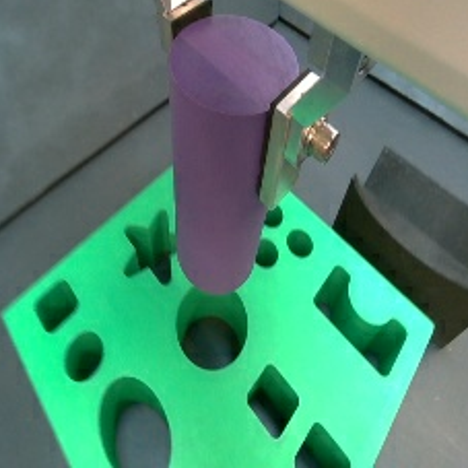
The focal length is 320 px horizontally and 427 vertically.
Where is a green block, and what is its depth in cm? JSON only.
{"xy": [95, 302], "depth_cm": 24.4}
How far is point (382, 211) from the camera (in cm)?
34.6
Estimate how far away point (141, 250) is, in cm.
30.0
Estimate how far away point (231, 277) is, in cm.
17.3
